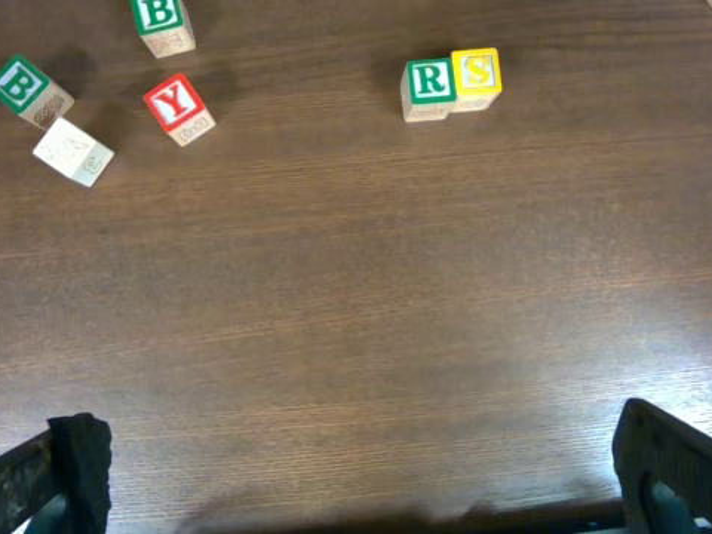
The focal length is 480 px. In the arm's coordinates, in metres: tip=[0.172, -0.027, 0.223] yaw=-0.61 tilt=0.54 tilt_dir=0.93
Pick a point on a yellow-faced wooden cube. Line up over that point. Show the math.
Yellow-faced wooden cube: pixel (476, 71)
Where the gripper would land: (341, 344)
Error right in the picture ≈ 0.087 m
Error up in the picture ≈ 0.179 m
Picture right, in the arm's axes = (cos(yaw), sin(yaw)) = (cos(-0.61), sin(-0.61)) = (0.820, -0.573)
Picture up, in the arm's axes = (-sin(yaw), cos(yaw)) = (0.573, 0.820)
Move = error right · picture right + error up · picture up = 0.087 · (0.820, -0.573) + 0.179 · (0.573, 0.820) = (0.174, 0.097) m
Target = tip + move = (0.172, -0.027) + (0.174, 0.097) = (0.346, 0.070) m
Length of the move = √(0.174² + 0.097²) = 0.199 m
Already lined up (within 0.02 m)? 0.199 ≥ 0.02, so no
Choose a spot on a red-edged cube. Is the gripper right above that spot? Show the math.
Red-edged cube: pixel (174, 101)
Where the gripper would land: (341, 344)
Error right in the picture ≈ -0.109 m
Error up in the picture ≈ 0.156 m
Picture right, in the arm's axes = (cos(yaw), sin(yaw)) = (cos(-0.61), sin(-0.61)) = (0.820, -0.573)
Picture up, in the arm's axes = (-sin(yaw), cos(yaw)) = (0.573, 0.820)
Move = error right · picture right + error up · picture up = -0.109 · (0.820, -0.573) + 0.156 · (0.573, 0.820) = (0.000, 0.190) m
Target = tip + move = (0.172, -0.027) + (0.000, 0.190) = (0.172, 0.163) m
Length of the move = √(0.000² + 0.190²) = 0.190 m
Lined up (within 0.02 m)? 0.190 ≥ 0.02, so no
